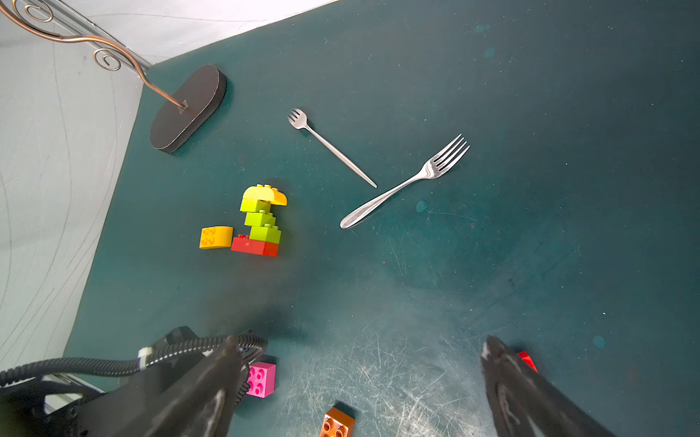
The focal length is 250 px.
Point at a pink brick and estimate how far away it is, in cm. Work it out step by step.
Location: (261, 378)
Edge pixels: (248, 378), (274, 381)
Span in the image = sqrt((274 - 248)**2 + (381 - 378)**2) = 26 px
True span ~ 3.5 cm
Distance from the camera = focal length * true span / span in the image = 250 * 3.5 / 26 = 33.7 cm
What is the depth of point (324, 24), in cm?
46.8
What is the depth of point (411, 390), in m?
0.275
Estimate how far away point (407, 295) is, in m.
0.300
